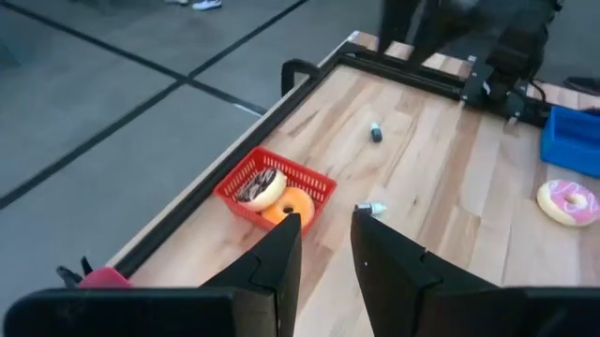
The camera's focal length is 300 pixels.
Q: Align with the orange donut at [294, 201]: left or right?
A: left
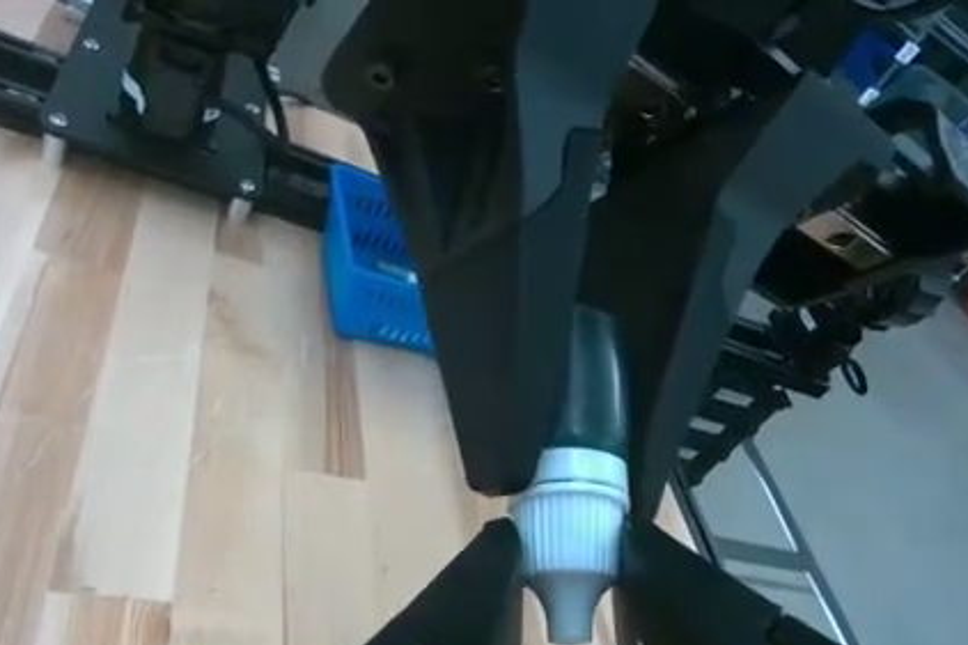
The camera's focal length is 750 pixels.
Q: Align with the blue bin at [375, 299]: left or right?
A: left
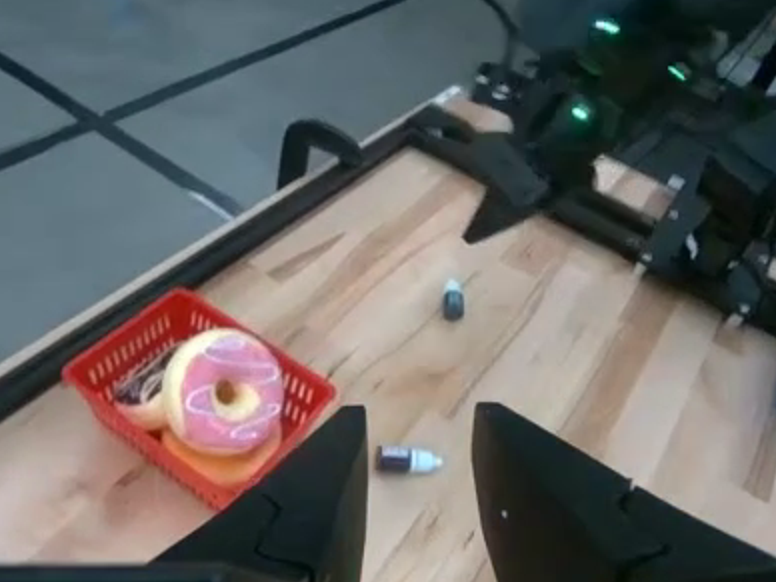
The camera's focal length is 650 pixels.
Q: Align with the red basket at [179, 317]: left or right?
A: left
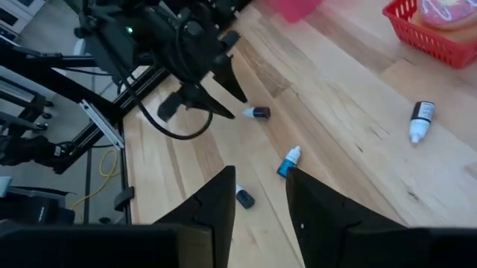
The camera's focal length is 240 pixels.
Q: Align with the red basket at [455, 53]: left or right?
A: right
